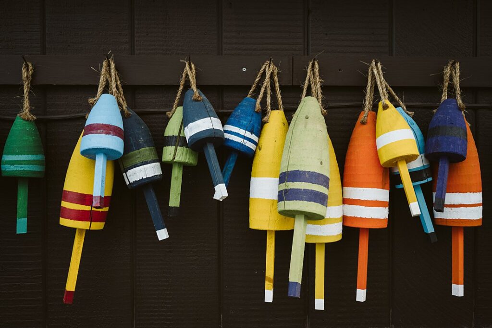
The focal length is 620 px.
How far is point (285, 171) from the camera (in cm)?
137.8
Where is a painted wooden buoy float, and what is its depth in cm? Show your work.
Position in the image: (303, 179)
Opposite edges: (294, 296), (311, 96)
Size in pixels = sqrt((311 - 294)**2 + (296 - 96)**2) = 201 px
Physical size ~ 44.1 cm
Depth = focal length * physical size / size in pixels = 620 * 44.1 / 201 = 136.0 cm
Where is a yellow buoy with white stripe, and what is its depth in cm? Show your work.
Position in the image: (268, 190)
Opposite edges: (265, 301), (271, 111)
Size in pixels = sqrt((271 - 265)**2 + (301 - 111)**2) = 190 px
Physical size ~ 44.7 cm
Depth = focal length * physical size / size in pixels = 620 * 44.7 / 190 = 145.9 cm
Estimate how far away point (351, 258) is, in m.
1.621
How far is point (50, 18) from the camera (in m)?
1.607
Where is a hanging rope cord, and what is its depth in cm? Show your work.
Position in the image: (111, 85)
Opposite edges: (104, 59), (125, 117)
Size in pixels = sqrt((125 - 104)**2 + (117 - 59)**2) = 62 px
Physical size ~ 14.9 cm
Depth = focal length * physical size / size in pixels = 620 * 14.9 / 62 = 149.0 cm
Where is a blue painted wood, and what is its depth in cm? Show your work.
Position in the image: (446, 144)
Opposite edges: (438, 211), (451, 99)
Size in pixels = sqrt((451 - 438)**2 + (211 - 99)**2) = 113 px
Physical size ~ 26.4 cm
Depth = focal length * physical size / size in pixels = 620 * 26.4 / 113 = 144.8 cm
